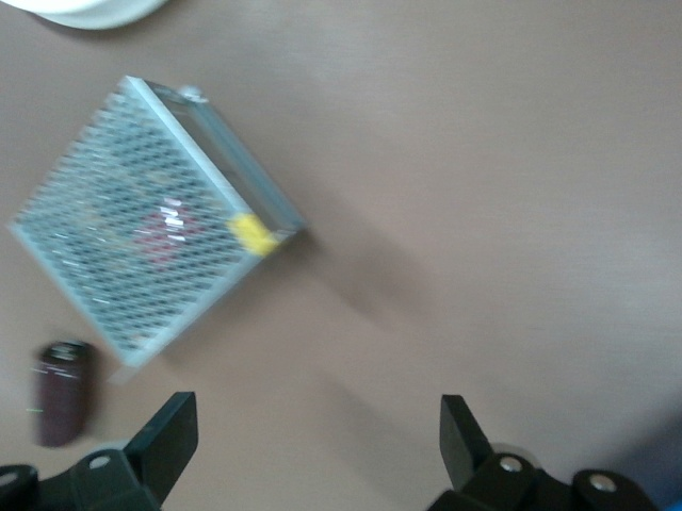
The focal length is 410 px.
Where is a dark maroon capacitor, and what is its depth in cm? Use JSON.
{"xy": [63, 392], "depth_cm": 25.2}
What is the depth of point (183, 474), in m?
0.272
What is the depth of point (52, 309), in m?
0.269
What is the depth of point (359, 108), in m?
0.202
